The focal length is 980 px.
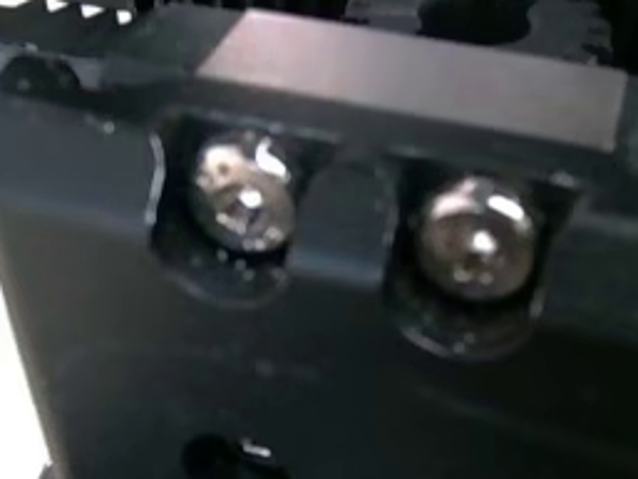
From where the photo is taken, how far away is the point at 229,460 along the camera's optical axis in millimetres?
53

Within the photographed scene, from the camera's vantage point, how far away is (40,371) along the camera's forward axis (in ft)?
0.169

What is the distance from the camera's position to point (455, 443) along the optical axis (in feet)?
0.155

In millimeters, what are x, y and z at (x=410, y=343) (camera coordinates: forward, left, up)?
(46, -4, -5)

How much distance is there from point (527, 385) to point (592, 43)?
2.2 centimetres

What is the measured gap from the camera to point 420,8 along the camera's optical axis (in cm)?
5.9

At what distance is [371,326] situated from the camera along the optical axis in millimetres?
46

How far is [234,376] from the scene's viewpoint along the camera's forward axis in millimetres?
48

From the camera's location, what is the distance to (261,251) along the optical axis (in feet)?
0.159

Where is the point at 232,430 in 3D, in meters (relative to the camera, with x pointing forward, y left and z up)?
(0.050, 0.005, -0.010)

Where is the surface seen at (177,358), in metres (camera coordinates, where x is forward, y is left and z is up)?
(0.049, 0.007, -0.006)

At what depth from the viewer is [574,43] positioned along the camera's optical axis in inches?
2.25

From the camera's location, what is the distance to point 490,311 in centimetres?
4.7
